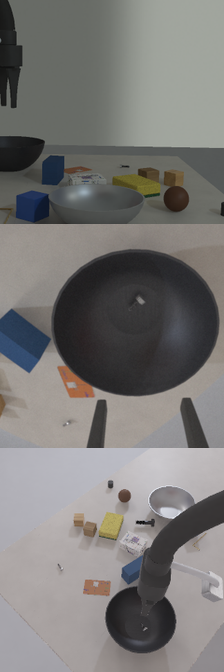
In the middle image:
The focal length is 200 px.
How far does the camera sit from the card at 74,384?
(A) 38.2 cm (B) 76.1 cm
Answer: (A)
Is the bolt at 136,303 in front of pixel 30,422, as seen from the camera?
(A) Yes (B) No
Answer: (A)
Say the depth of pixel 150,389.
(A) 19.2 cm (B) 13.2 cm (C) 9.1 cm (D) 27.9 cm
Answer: (D)
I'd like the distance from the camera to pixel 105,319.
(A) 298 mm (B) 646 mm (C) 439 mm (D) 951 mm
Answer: (A)
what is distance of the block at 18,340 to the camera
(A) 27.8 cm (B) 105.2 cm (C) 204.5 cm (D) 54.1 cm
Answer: (A)
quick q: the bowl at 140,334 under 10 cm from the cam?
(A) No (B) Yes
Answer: (A)
